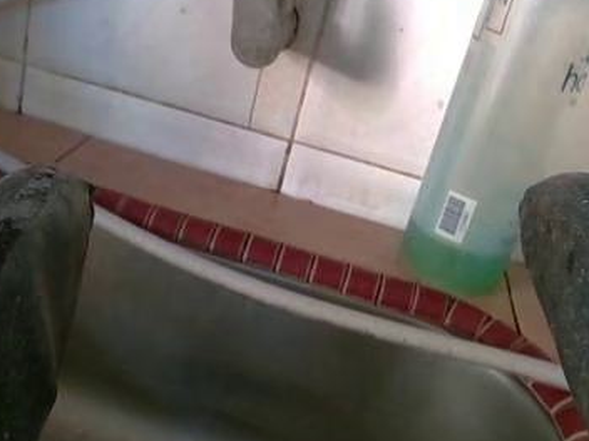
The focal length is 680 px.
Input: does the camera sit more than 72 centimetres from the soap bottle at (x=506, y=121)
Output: No
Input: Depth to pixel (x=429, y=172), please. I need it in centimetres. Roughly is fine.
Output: 40 centimetres
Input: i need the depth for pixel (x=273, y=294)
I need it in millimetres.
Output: 366 millimetres
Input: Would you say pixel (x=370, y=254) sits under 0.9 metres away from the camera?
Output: Yes
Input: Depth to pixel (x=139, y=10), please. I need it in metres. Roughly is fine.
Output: 0.42 metres
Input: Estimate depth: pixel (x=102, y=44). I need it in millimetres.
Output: 431 millimetres
